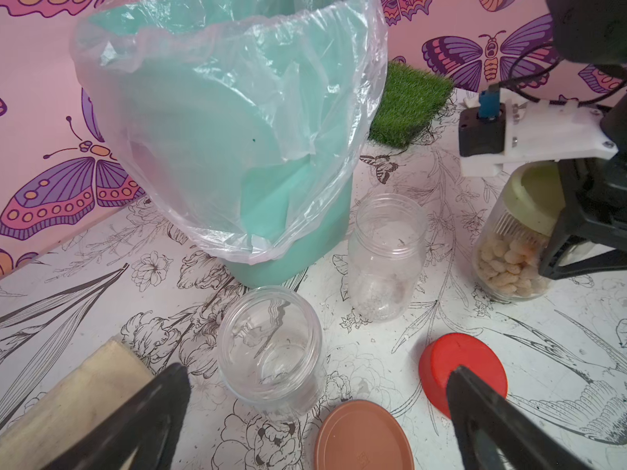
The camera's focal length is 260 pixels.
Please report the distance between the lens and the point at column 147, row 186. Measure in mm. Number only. 205
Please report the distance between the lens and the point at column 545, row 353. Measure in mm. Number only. 268
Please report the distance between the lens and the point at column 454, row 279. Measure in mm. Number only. 329
